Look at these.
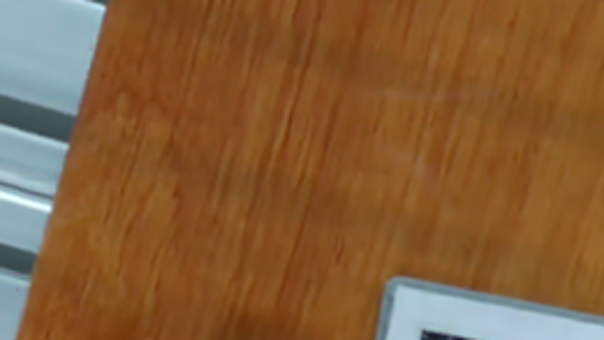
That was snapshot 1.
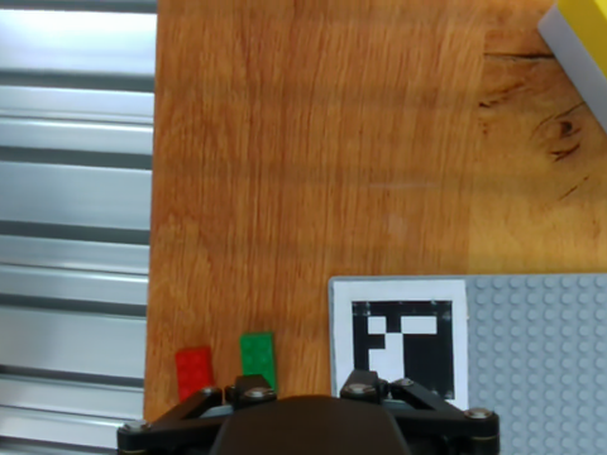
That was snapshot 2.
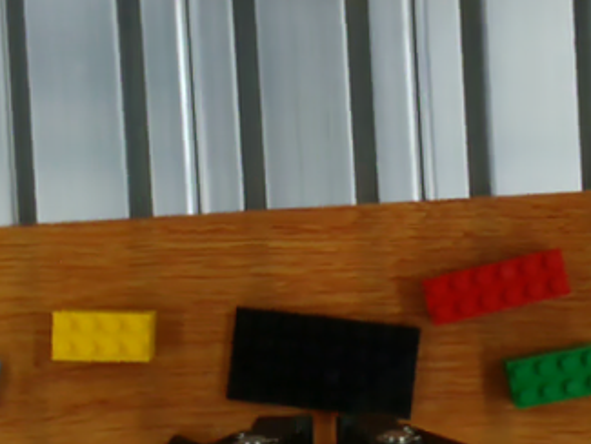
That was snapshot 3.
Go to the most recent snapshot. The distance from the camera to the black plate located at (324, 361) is 0.282 m.
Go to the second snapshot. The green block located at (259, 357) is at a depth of 0.287 m.
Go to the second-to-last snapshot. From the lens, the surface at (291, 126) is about 0.290 m away.
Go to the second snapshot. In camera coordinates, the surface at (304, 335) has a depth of 0.295 m.
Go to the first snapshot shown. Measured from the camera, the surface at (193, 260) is 0.288 m away.
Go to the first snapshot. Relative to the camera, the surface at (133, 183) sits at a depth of 0.288 m.
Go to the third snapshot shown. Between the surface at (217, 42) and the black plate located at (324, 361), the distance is 0.117 m.
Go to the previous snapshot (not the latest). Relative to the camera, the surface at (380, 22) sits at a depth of 0.283 m.
